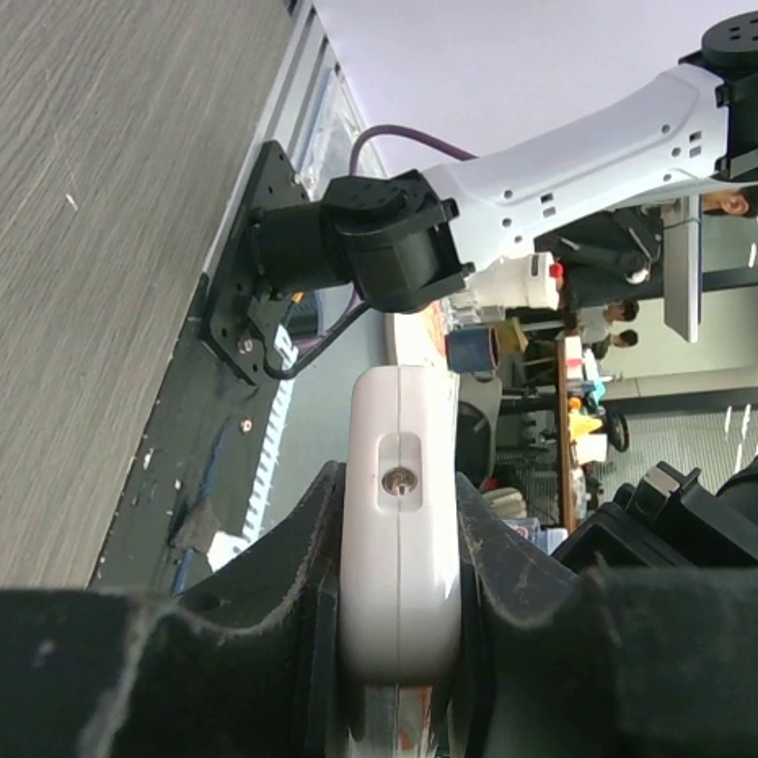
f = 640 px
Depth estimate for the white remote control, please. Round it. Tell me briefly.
I'd estimate 3 in.

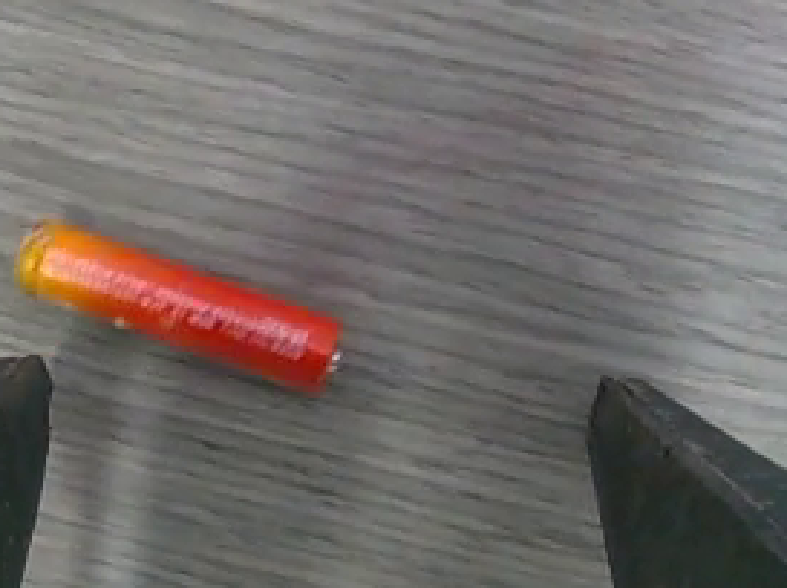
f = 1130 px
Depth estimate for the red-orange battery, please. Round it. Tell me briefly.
I'd estimate 6 in.

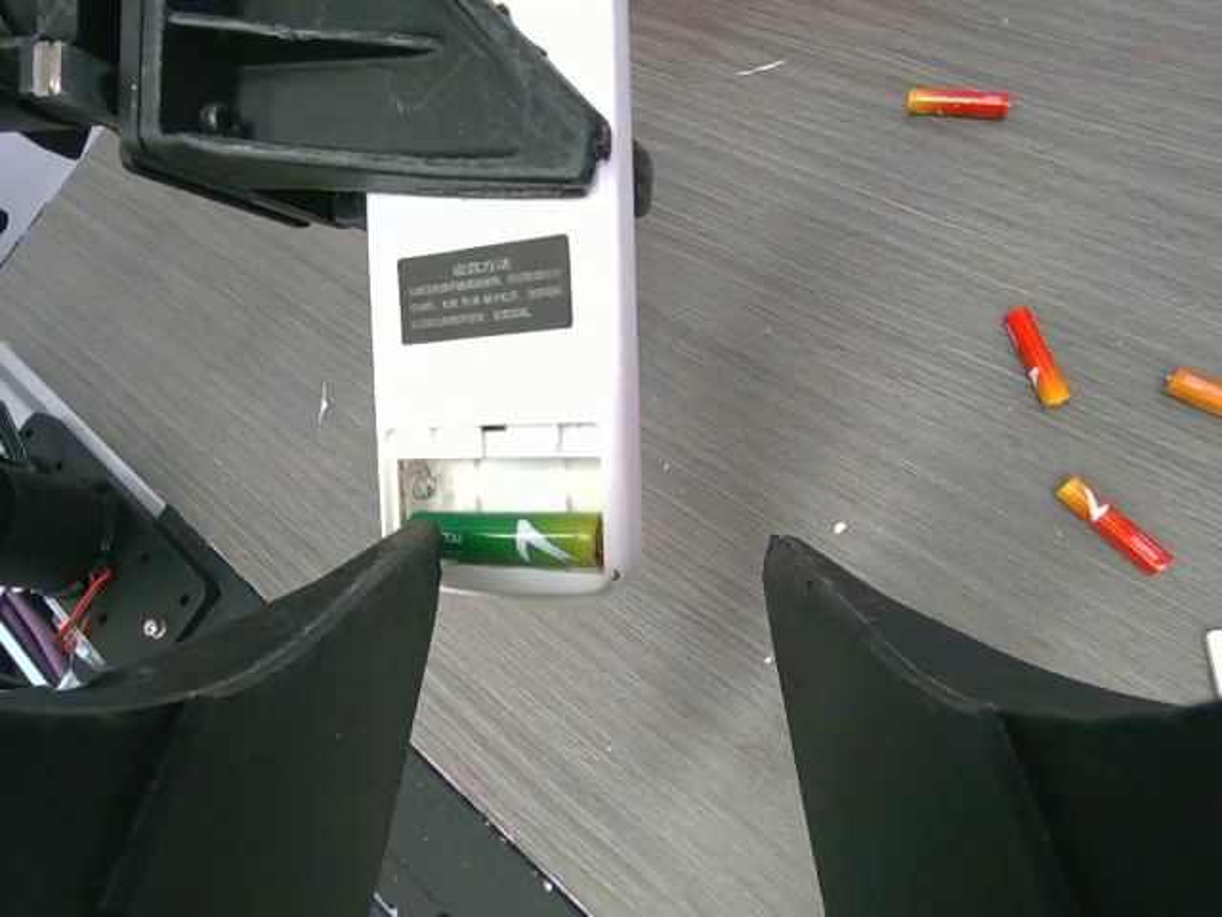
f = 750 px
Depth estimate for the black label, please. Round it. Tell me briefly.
I'd estimate 5 in.

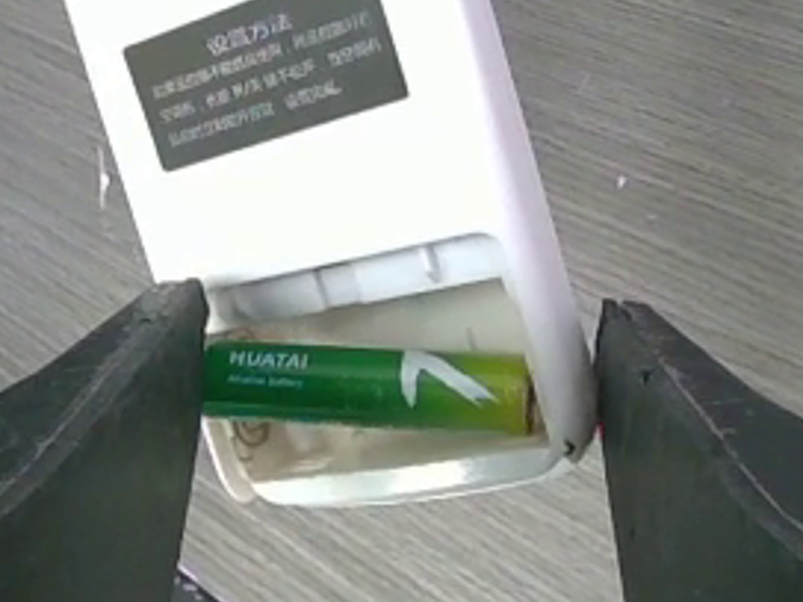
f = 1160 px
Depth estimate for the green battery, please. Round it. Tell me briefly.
I'd estimate 6 in.

